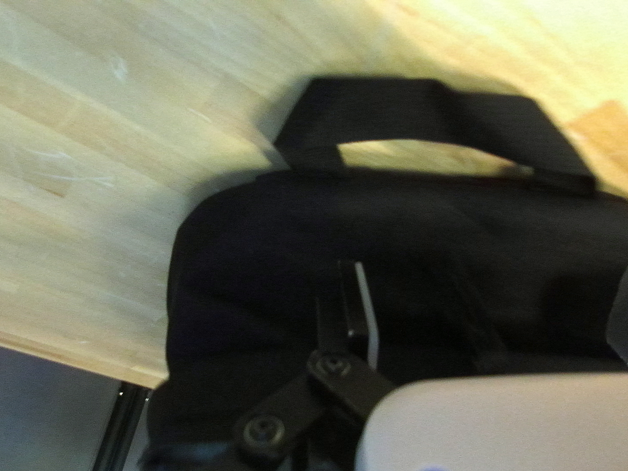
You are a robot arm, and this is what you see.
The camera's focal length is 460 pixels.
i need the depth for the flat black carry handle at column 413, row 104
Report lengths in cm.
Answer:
16.7 centimetres
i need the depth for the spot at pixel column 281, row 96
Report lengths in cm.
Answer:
17.9 centimetres
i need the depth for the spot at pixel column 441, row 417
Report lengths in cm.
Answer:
7.3 centimetres
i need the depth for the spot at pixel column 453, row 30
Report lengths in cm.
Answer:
15.0 centimetres
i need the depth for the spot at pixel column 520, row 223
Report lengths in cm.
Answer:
18.9 centimetres
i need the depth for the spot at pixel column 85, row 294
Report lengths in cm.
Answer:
37.3 centimetres
